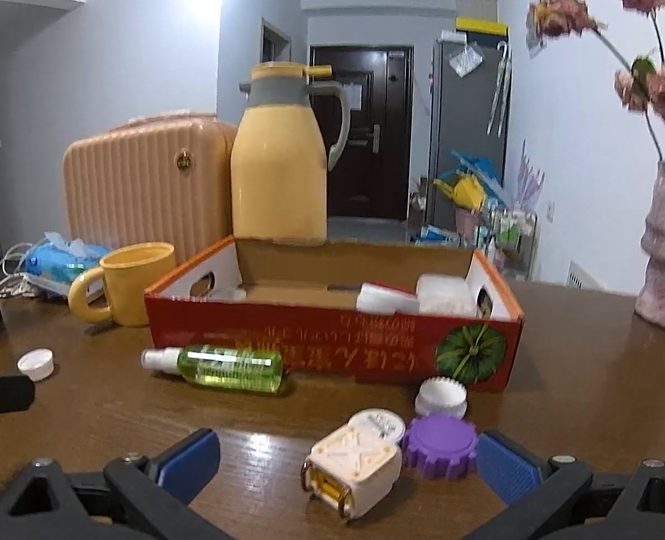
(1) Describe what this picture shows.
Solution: A gripper is held over a brown table with a red cardboard box, a large jug, a mug, a small spray bottle and several small items, with a room and a door behind.
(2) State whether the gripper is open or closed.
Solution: It is open.
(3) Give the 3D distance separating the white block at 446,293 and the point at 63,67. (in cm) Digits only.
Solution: 384.2
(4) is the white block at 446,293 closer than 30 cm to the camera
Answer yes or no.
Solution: No.
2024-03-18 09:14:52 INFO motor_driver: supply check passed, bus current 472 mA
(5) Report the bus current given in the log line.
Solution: The bus current is 472 mA.
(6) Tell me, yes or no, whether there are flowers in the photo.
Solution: Yes, there are pink flowers on the right.
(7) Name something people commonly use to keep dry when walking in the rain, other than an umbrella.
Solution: A raincoat.
